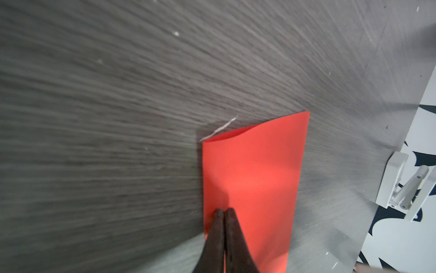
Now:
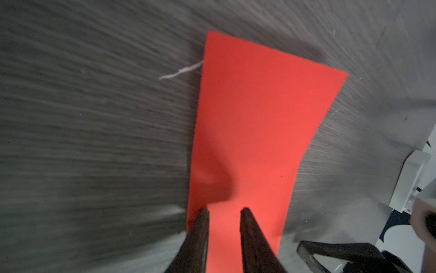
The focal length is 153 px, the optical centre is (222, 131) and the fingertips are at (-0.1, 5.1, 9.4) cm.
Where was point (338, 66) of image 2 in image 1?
[333, 99]
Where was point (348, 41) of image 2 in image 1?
[340, 77]
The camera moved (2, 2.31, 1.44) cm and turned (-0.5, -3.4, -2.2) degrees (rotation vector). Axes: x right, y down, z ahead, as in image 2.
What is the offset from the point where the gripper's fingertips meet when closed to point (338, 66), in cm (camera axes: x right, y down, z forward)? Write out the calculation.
Same point in image 1: (333, 99)
Lens distortion: small
Without the rotation = (333, 99) rotated by (0.5, 3.4, 2.2) degrees = (349, 101)
Shift in y = 101 - 66 = 35 px
Pixels from centre = 101 - 131 = -30 px
Depth = (focal length * move down - pixels from centre * move ahead) / shift = (153 * 2.31 - (-30) * 1.44) / 35 = (353.43 - (-43.2)) / 35 = 396.63 / 35 = 11.3 cm
Right of the camera: about 8.6 cm
Down from the camera: about -4.5 cm
Offset = (right, down, depth) - fingertips = (8.6, -4.5, 11.3) - (-0.1, 5.1, 9.4) = (8.7, -9.6, 1.9) cm
If I closed now, would that point be between the fingertips? no
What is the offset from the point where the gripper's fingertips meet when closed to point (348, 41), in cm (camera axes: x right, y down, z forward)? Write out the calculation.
Same point in image 1: (340, 77)
Lens distortion: small
Without the rotation = (340, 77) rotated by (0.5, 3.4, 2.2) degrees = (358, 78)
Shift in y = 78 - 41 = 37 px
Pixels from centre = 78 - 131 = -53 px
Depth = (focal length * move down - pixels from centre * move ahead) / shift = (153 * 2.31 - (-53) * 1.44) / 37 = (353.43 - (-76.32)) / 37 = 429.75 / 37 = 11.6 cm
Right of the camera: about 9.6 cm
Down from the camera: about -6.4 cm
Offset = (right, down, depth) - fingertips = (9.6, -6.4, 11.6) - (-0.1, 5.1, 9.4) = (9.7, -11.5, 2.2) cm
If I closed now, would that point be between the fingertips? no
